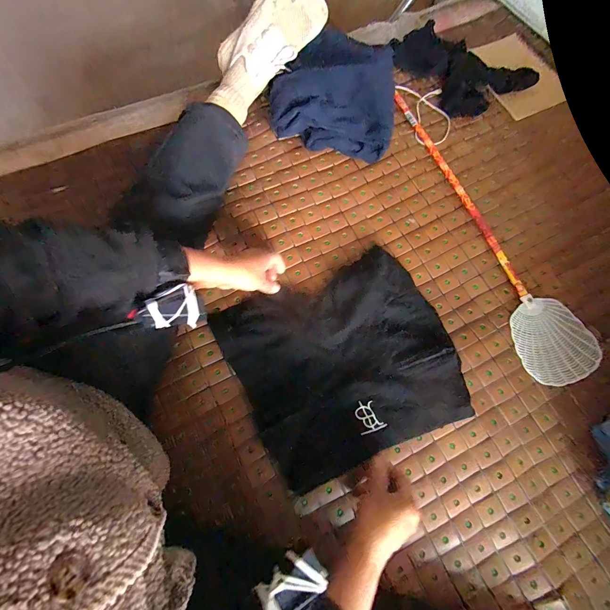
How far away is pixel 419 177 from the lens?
605 mm

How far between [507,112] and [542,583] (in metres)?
0.821

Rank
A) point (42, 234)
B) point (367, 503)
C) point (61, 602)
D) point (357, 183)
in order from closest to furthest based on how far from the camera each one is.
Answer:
point (61, 602) < point (42, 234) < point (367, 503) < point (357, 183)

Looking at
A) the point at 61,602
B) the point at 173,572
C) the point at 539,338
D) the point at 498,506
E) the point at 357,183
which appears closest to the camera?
the point at 61,602

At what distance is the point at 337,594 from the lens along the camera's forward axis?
290mm

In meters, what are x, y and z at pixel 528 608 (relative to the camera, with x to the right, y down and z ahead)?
(0.295, 0.401, 0.411)

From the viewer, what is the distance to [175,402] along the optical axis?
0.470 meters

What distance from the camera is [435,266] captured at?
54.9 cm

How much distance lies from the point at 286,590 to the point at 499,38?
1.072 metres

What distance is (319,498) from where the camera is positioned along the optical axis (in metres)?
0.433

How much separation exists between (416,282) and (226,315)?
0.331 m

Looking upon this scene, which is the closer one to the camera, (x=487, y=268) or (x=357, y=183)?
(x=487, y=268)

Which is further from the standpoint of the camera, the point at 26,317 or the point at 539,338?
the point at 539,338

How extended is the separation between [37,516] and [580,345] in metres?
0.676

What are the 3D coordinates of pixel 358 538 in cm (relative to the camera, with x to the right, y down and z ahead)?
(5.7, 24.5, 32.6)

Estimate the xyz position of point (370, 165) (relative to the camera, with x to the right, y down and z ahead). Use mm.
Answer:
(128, -273, 608)

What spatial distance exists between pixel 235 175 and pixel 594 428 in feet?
2.396

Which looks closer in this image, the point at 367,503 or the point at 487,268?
the point at 367,503

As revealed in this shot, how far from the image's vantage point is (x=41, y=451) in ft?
0.612

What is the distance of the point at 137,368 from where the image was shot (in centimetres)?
47.7

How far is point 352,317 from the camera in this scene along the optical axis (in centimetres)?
49.6

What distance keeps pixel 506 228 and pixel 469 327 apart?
0.205 meters

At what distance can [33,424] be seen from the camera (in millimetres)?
186
